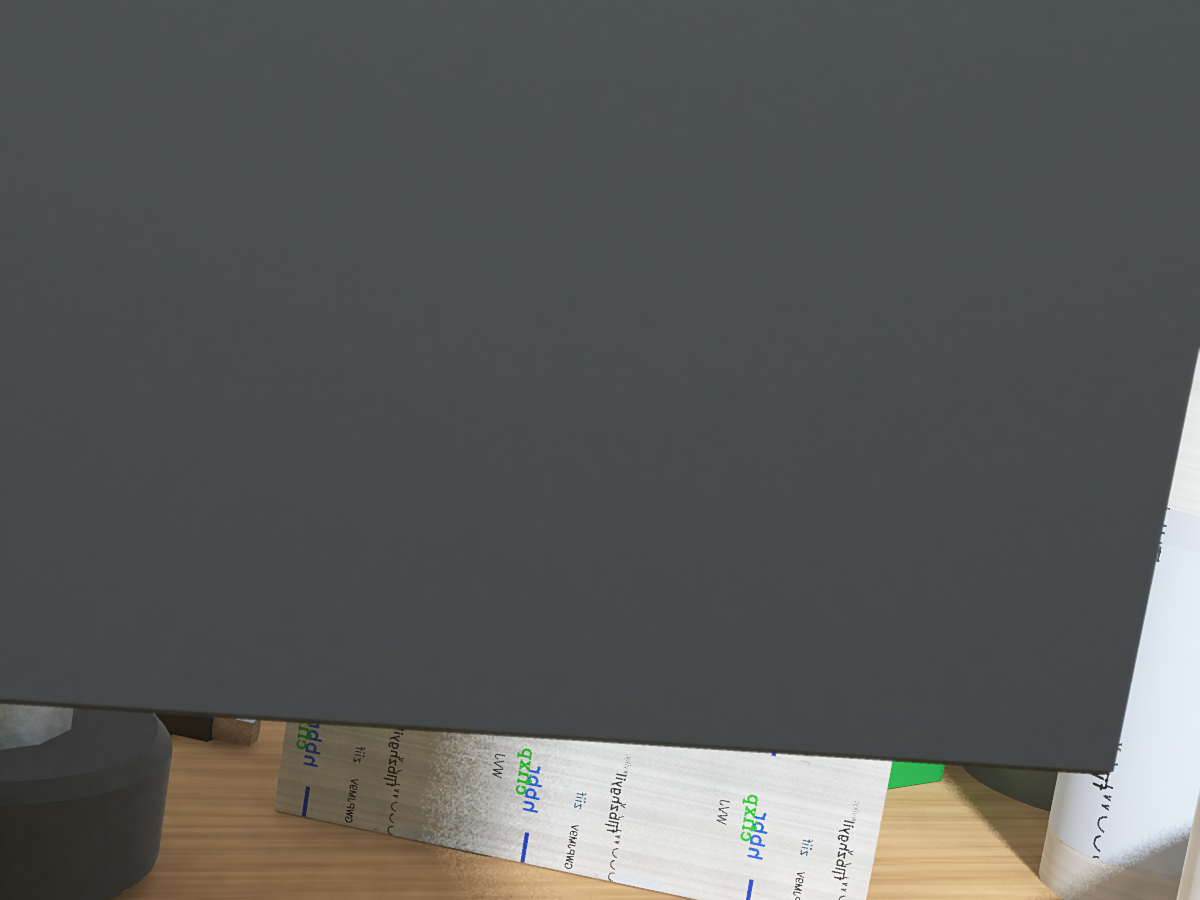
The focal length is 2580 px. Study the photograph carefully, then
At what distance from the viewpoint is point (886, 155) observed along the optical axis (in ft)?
1.188

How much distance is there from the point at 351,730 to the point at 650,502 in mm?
331

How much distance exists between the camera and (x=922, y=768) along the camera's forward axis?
806 mm

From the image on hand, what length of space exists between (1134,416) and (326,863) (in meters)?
0.329

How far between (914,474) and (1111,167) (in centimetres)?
5.3

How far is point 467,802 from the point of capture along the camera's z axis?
0.677 meters

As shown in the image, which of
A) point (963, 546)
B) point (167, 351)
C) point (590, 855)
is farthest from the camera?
point (590, 855)

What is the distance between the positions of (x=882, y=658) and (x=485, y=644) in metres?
0.060

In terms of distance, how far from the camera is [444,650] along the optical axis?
1.179ft

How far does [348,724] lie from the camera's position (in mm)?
358

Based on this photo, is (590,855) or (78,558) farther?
(590,855)

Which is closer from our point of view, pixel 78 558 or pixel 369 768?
pixel 78 558

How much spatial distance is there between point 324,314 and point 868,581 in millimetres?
90

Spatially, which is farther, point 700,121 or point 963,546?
point 963,546

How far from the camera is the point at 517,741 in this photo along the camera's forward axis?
67.2 centimetres

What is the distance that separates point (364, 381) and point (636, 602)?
5.2cm

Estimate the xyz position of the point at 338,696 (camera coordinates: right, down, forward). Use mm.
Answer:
(-36, 34, 356)

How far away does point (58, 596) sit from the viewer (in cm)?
34.2

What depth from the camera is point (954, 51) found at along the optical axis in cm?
36.2

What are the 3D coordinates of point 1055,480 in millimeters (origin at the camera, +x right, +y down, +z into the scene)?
(67, 4, 381)

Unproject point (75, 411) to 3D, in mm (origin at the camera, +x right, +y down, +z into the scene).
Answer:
(-69, -5, 337)

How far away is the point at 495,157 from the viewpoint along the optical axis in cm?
34.6

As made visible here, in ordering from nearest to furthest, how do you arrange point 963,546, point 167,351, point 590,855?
point 167,351
point 963,546
point 590,855
